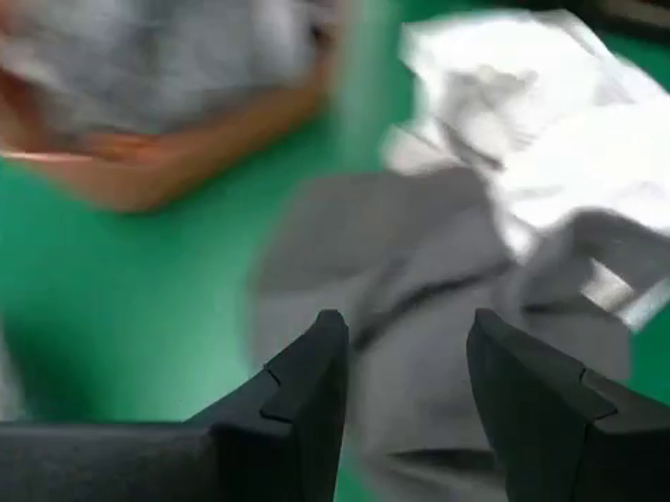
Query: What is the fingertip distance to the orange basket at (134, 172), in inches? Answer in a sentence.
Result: It measures 10.7 inches.
